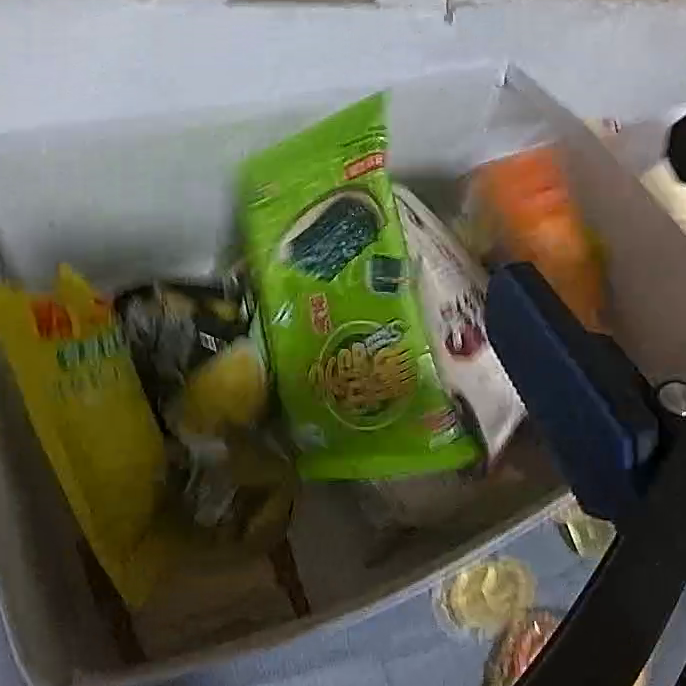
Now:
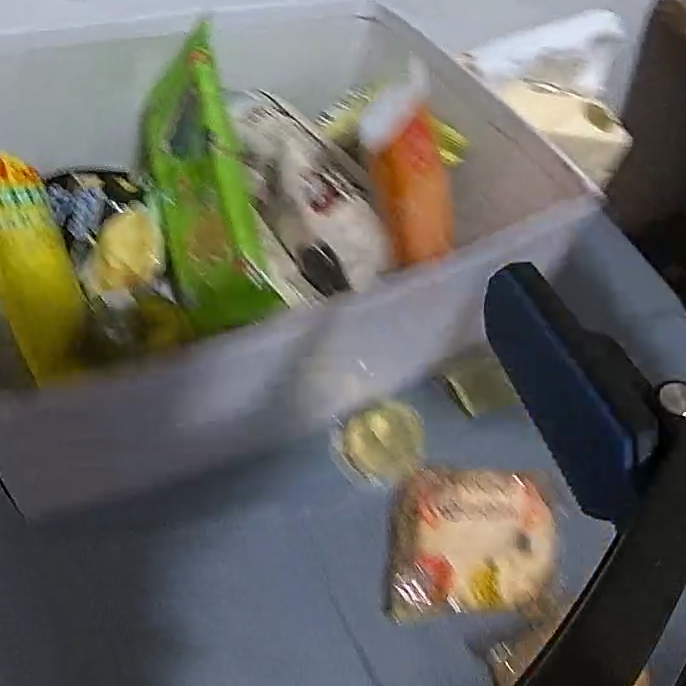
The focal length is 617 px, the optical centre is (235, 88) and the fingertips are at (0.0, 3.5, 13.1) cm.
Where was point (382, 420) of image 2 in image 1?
[490, 573]
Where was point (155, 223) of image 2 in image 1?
[259, 359]
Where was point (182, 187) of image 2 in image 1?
[292, 306]
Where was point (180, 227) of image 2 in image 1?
[290, 356]
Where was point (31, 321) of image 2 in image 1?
[106, 518]
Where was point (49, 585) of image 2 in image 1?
out of view
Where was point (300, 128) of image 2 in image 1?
[435, 243]
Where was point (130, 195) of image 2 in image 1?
[228, 327]
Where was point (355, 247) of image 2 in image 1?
[496, 399]
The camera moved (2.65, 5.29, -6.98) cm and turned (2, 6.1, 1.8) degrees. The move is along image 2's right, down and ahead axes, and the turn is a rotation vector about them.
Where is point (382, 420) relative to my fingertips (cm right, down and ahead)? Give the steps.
Same point in image 1: (490, 573)
Lens distortion: too large to triangulate
Depth ≈ 25.5 cm
Right of the camera ≈ 6.9 cm
Down from the camera ≈ 15.7 cm
Offset = (right, down, depth) − fingertips = (6.9, 15.7, 25.5) − (0.0, 3.5, 13.1) = (6.9, 12.2, 12.4) cm
Between the fingers? no
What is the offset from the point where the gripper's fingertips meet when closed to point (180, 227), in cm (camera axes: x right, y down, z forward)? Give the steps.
Same point in image 1: (290, 356)
Lens distortion: too large to triangulate
Depth ≈ 29.1 cm
Right of the camera ≈ -2.7 cm
Down from the camera ≈ 6.7 cm
Offset = (right, down, depth) − fingertips = (-2.7, 6.7, 29.1) − (0.0, 3.5, 13.1) = (-2.7, 3.2, 16.0) cm
Between the fingers? no
